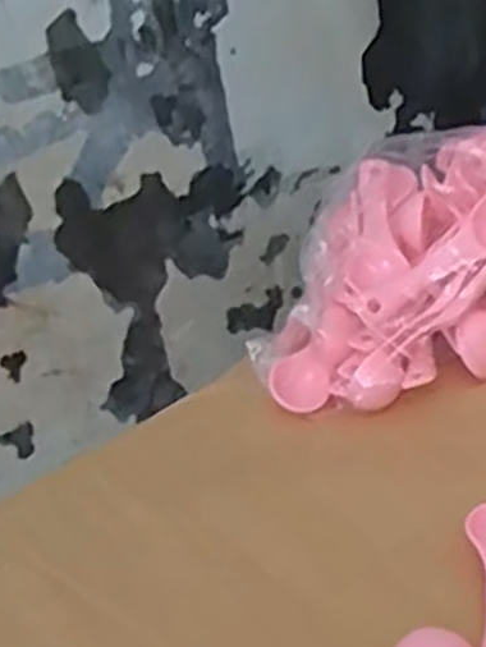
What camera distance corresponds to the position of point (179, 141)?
1117 mm

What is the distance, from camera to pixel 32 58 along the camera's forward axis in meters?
1.005

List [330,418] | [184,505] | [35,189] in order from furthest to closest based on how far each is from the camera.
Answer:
[35,189]
[330,418]
[184,505]

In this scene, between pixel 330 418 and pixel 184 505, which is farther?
pixel 330 418

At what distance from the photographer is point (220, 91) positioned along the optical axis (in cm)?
113.1

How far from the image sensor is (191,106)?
111.8cm

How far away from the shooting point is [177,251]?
1.155m

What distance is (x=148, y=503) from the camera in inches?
19.53

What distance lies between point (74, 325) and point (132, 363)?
0.087 m

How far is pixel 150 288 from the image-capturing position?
114.8 centimetres

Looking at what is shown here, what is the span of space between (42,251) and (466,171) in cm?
58.4

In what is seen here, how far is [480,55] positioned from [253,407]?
3.074 feet

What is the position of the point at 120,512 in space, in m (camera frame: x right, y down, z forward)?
(-0.062, 0.097, 0.487)

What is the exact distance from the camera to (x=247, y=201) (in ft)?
3.900

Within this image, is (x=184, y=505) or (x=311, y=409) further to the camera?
(x=311, y=409)

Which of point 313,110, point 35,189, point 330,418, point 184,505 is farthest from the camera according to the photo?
point 313,110

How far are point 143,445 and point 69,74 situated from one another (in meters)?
0.593

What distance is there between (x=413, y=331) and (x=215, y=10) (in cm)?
66.7

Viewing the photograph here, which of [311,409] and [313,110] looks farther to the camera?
[313,110]

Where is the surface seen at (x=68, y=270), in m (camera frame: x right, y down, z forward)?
(-0.189, -0.054, 1.083)

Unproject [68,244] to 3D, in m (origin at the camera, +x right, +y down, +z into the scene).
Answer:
(-0.187, -0.081, 1.079)

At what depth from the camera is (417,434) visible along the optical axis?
1.751ft

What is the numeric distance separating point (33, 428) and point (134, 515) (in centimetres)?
64.2
